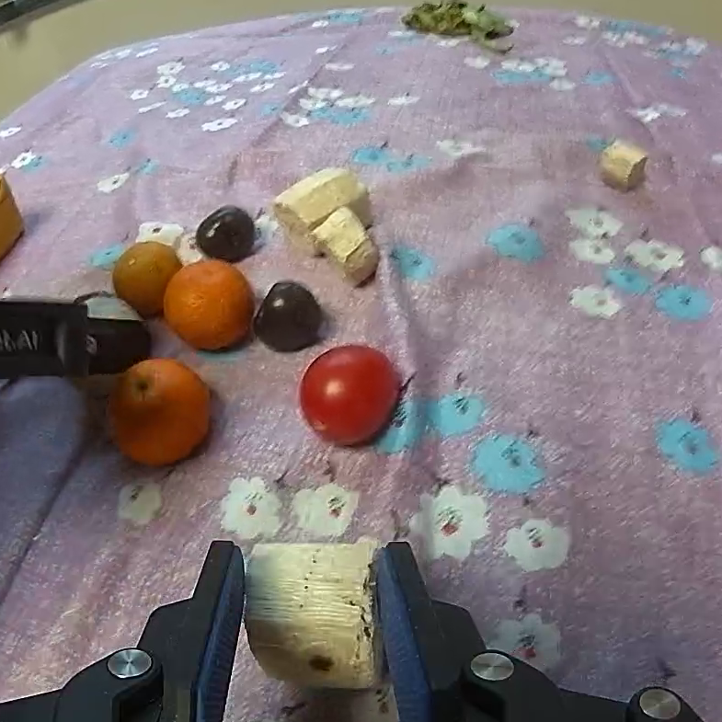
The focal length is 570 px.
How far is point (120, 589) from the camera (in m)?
0.158
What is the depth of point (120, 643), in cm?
14.7
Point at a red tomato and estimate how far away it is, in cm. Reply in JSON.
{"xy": [351, 384], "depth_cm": 16.3}
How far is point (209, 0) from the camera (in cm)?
107.6
